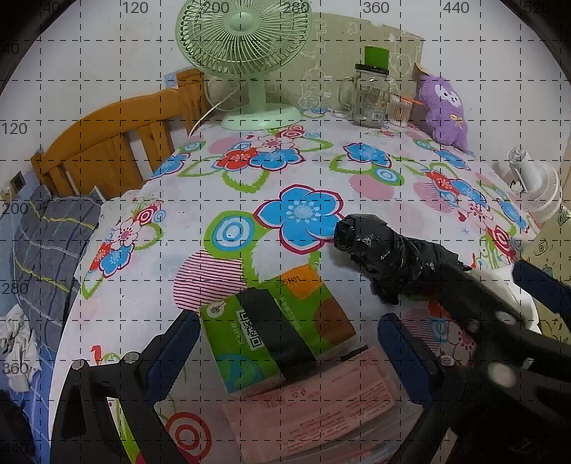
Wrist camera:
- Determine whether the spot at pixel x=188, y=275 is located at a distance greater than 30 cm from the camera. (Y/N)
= N
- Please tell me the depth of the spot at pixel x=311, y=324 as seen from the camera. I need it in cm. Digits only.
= 10.9
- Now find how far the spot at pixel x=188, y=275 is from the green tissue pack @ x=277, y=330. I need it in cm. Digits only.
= 8.8
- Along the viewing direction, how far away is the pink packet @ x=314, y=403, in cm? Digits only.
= 9.2
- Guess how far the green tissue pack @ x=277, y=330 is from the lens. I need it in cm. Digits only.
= 10.7
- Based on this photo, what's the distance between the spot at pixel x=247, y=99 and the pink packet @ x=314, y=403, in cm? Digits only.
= 60.3
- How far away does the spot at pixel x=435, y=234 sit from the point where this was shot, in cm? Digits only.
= 18.4
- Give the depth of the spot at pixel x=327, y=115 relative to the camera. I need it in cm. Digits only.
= 44.8
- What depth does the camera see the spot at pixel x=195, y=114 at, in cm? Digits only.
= 45.2
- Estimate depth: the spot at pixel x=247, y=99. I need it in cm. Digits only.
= 46.1
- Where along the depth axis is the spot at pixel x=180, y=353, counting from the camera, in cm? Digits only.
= 8.4
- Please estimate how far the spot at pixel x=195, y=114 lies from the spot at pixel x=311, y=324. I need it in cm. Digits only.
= 57.6
